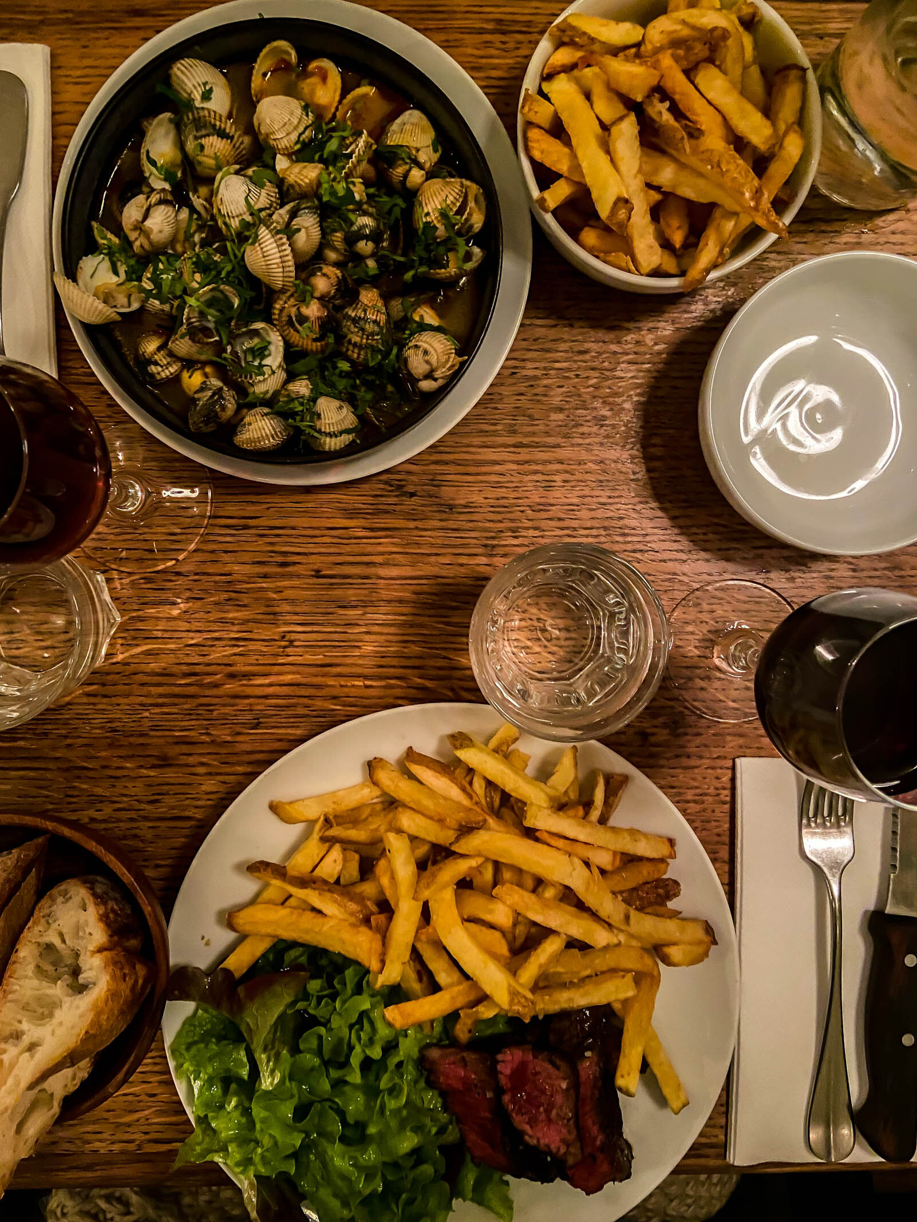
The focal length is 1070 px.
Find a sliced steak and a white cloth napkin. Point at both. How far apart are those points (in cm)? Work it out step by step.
Sliced steak: at (599, 1128), depth ≈ 47.5 cm
White cloth napkin: at (793, 960), depth ≈ 52.4 cm
Offset in the image plane ≈ 11.7 cm
Depth offset = 52.4 − 47.5 = 4.9 cm
Distance = √(offset in the image plane² + depth offset²) = √(11.7² + 4.9²) = 12.7 cm
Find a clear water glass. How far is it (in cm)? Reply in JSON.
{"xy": [569, 642], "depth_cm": 52.8}
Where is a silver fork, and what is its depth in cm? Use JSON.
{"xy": [833, 1059], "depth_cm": 51.6}
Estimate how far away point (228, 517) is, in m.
0.525
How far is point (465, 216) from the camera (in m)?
0.466
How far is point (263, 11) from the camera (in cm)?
49.4
